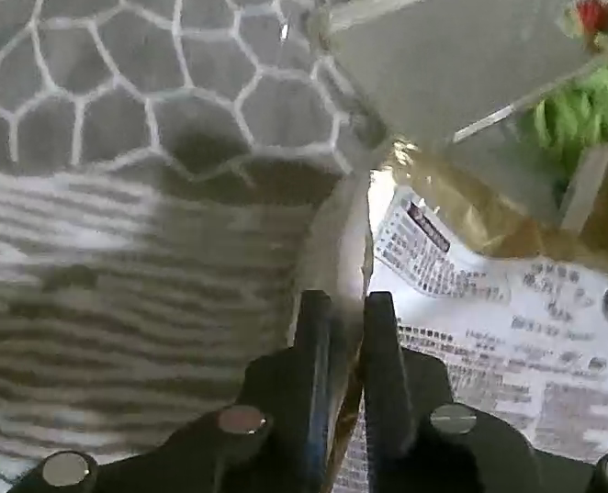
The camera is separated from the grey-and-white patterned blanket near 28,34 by 7.1 inches.
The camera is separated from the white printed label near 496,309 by 5.6 inches.
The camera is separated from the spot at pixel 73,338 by 5.9 inches.
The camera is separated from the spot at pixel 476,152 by 8.7 inches.
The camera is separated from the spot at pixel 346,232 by 5.2 inches.
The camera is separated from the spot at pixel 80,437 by 5.5 inches.
